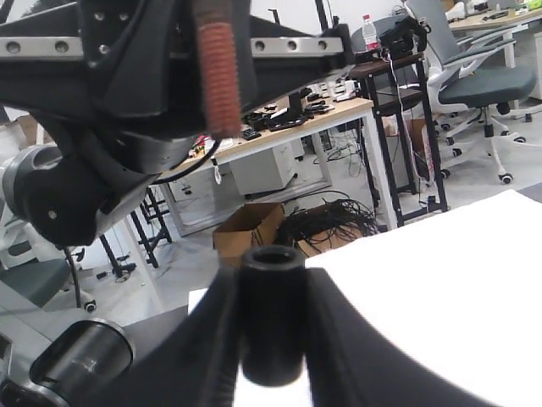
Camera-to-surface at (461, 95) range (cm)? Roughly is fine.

Roughly 233 cm.

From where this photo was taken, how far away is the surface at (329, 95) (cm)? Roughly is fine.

Roughly 203 cm.

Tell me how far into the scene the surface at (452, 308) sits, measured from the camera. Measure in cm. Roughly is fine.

Roughly 52 cm.

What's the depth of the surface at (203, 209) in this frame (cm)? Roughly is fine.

Roughly 334 cm.

